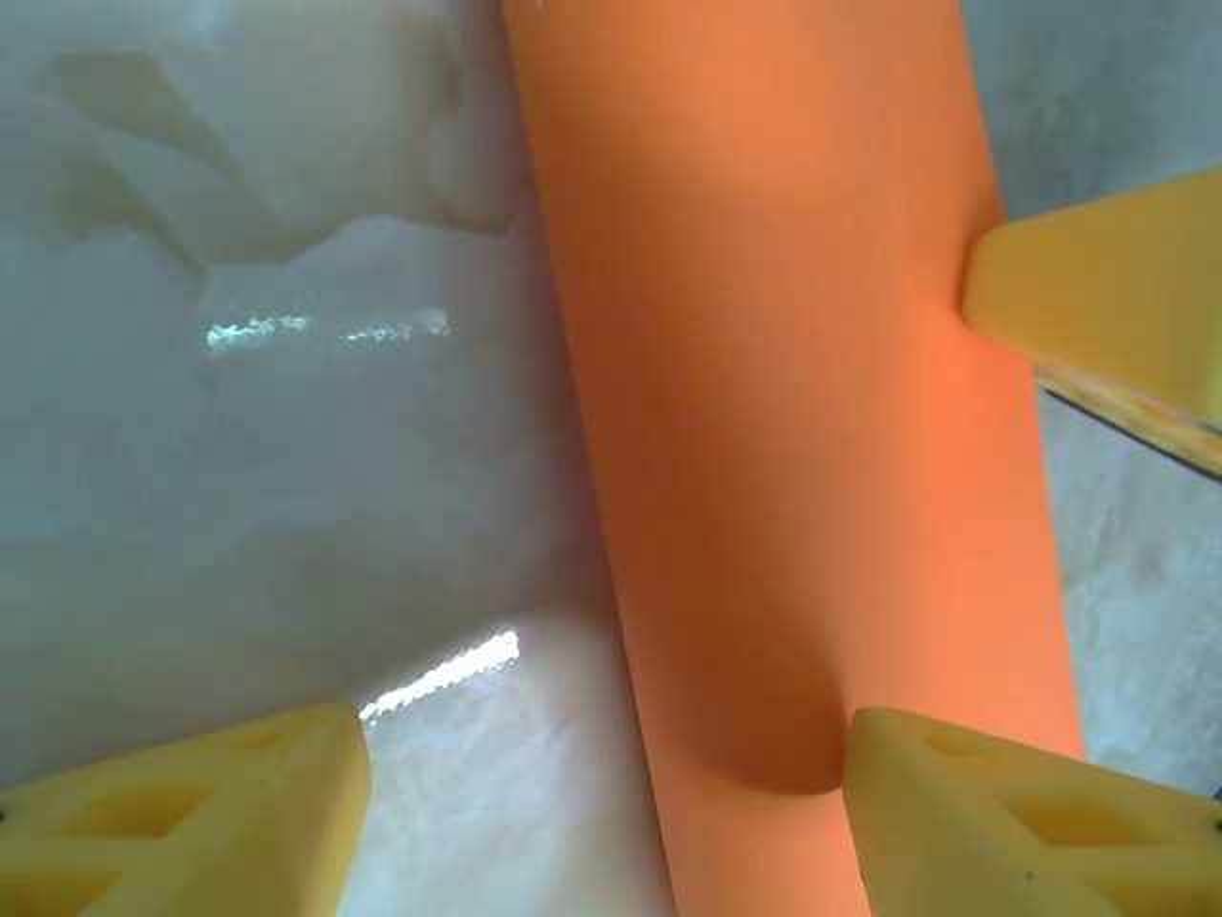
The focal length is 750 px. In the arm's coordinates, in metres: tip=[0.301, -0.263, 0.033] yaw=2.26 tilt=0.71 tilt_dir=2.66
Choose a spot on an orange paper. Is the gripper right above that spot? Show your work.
Orange paper: at (766, 170)
Going straight down, the gripper lands at: (529, 685)
Error right in the image ≈ 0.018 m
Error up in the image ≈ 0.068 m
Image right, in the arm's axes = (cos(yaw), sin(yaw)) = (cos(2.26), sin(2.26)) = (-0.636, 0.772)
Image up, in the arm's axes = (-sin(yaw), cos(yaw)) = (-0.772, -0.636)
Move = error right × image right + error up × image up = 0.018 × (-0.636, 0.772) + 0.068 × (-0.772, -0.636) = (-0.064, -0.029) m
Goal = tip + move = (0.301, -0.263) + (-0.064, -0.029) = (0.237, -0.292) m
Distance to move = √((-0.064)² + (-0.029)²) = 0.070 m
Lined up (within 0.02 m)? 0.070 ≥ 0.02, so no
